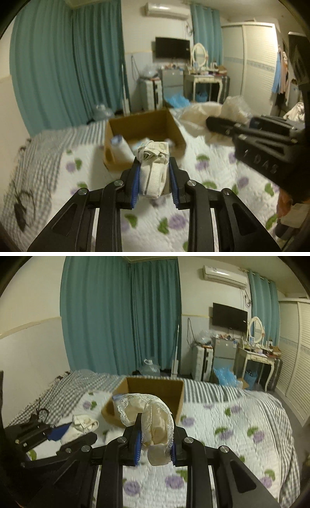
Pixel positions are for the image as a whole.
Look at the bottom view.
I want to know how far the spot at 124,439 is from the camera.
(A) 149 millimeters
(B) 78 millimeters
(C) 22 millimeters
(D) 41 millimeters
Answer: (B) 78 millimeters
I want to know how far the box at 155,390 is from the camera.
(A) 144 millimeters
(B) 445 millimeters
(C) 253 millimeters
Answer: (B) 445 millimeters
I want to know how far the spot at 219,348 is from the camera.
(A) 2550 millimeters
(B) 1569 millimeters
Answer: (B) 1569 millimeters
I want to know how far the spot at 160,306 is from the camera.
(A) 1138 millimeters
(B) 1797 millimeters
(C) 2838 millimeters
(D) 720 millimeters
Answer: (B) 1797 millimeters
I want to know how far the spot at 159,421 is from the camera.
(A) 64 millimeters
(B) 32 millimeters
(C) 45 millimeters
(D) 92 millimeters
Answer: (D) 92 millimeters
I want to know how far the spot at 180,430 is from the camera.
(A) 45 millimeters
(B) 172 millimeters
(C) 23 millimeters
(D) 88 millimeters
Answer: (D) 88 millimeters
